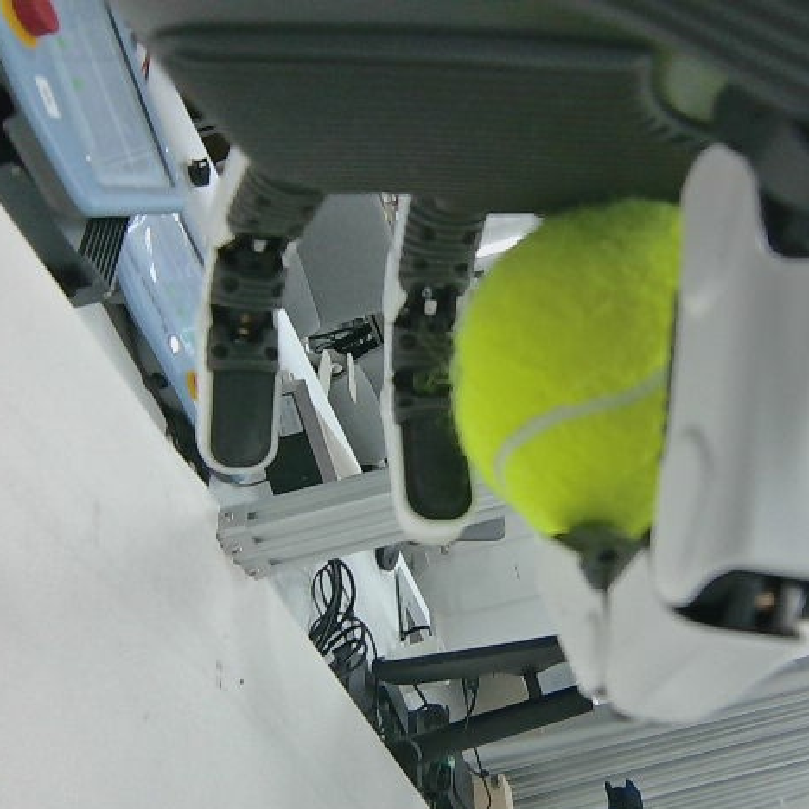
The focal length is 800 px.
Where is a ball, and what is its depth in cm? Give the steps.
Location: (573, 370)
Edges: (545, 532), (576, 210)
Apparent span = √((576 − 545)² + (532 − 210)²) = 323 px
Actual span ≈ 4.6 cm
Depth = focal length × actual span ÷ apparent span = 800 × 4.6 ÷ 323 = 11.4 cm
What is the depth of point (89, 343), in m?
0.53
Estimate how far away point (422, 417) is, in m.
0.20
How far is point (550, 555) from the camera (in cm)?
11.6
